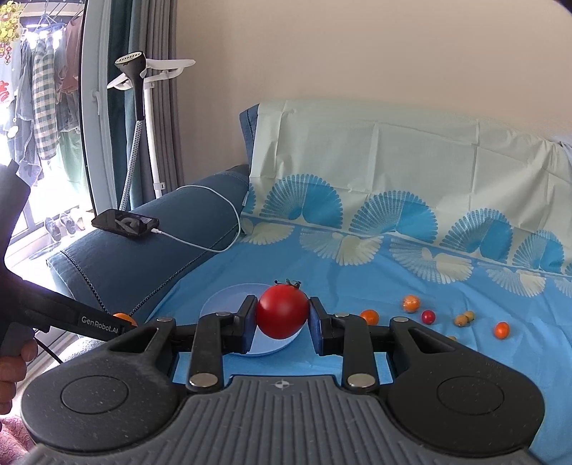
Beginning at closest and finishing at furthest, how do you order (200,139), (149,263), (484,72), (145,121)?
(149,263) < (484,72) < (145,121) < (200,139)

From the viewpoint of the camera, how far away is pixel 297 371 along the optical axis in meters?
0.400

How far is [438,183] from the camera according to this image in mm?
690

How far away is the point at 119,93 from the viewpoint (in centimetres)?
83.2

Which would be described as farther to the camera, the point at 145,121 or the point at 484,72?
the point at 145,121

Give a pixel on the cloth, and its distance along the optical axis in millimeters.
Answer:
[358, 283], 619 millimeters

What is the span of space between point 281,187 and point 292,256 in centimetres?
24.3

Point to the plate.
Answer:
[223,297]

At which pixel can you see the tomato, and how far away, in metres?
(282,312), 0.123 metres

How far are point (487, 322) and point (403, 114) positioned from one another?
610mm

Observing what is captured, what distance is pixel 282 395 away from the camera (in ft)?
0.173

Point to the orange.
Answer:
[123, 317]

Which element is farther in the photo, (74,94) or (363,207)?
(74,94)

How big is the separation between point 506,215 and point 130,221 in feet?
3.287

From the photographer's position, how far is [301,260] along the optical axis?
703mm

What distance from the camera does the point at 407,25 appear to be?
1.974 feet

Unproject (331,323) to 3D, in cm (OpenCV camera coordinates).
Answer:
(1.9, 3.3, 10.1)

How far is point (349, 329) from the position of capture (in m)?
0.087

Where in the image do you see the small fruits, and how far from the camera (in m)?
(429, 317), 0.478 m

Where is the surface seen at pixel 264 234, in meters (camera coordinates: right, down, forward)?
(-0.060, -0.017, 0.834)

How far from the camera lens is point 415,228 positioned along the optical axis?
28.13 inches

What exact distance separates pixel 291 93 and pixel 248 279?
2.264 ft
